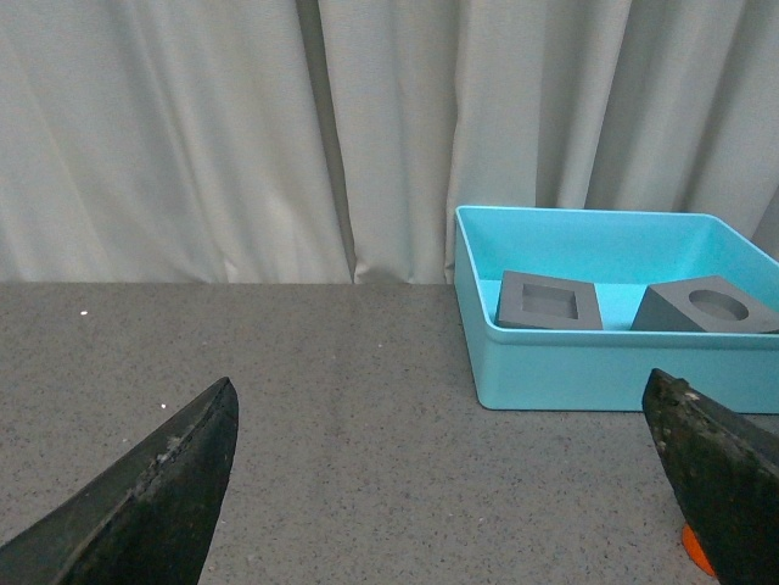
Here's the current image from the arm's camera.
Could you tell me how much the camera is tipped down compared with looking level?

33°.

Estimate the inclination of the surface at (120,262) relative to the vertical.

4°.

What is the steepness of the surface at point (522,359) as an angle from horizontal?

84°.

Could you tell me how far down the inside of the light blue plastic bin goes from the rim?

10.1 centimeters.

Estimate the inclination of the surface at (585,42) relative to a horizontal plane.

85°.

